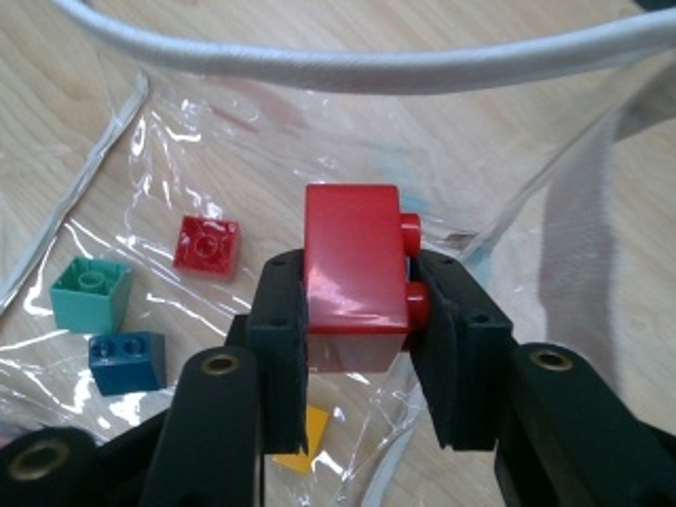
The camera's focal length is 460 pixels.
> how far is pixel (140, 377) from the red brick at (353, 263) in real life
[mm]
187 millimetres.
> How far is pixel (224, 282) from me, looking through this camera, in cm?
27.2 centimetres.
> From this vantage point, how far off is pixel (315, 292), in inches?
3.6 inches.
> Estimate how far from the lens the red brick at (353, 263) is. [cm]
9.6 centimetres.
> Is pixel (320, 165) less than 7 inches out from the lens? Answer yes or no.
No.
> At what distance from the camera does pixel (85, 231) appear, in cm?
27.1 centimetres.
